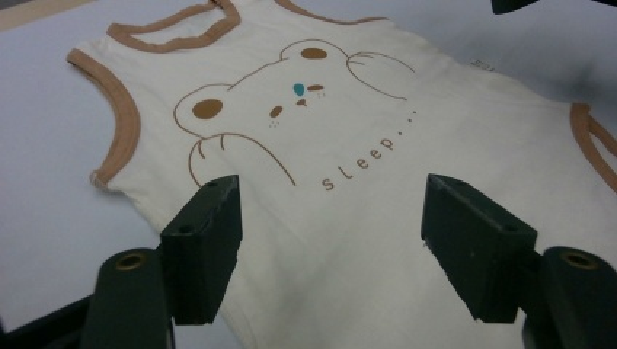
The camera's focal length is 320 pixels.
lens-to-pixel (56,54) distance (cm): 26.7
pixel (210,259) range from camera (cm): 7.3
viewer distance to pixel (202,175) (cm): 19.7
Euclidean pixel (56,54)–pixel (210,259) (cm): 29.9
pixel (227,329) range from camera (cm): 14.5
closer one (pixel (200,298), pixel (54,19)): pixel (200,298)
distance camera to pixel (443,221) (cm): 9.0
